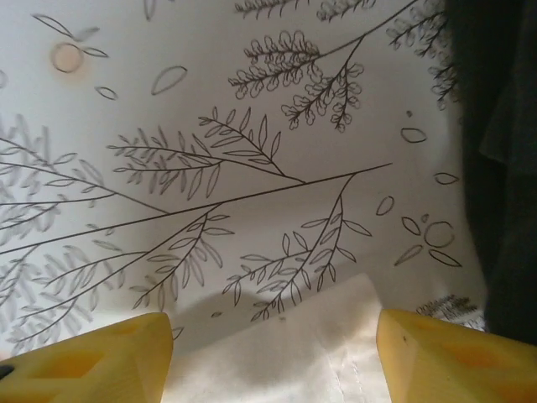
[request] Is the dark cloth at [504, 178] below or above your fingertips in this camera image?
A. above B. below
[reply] A
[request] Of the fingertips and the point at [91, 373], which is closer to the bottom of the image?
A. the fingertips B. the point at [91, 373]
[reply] B
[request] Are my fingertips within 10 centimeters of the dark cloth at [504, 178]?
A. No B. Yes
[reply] B
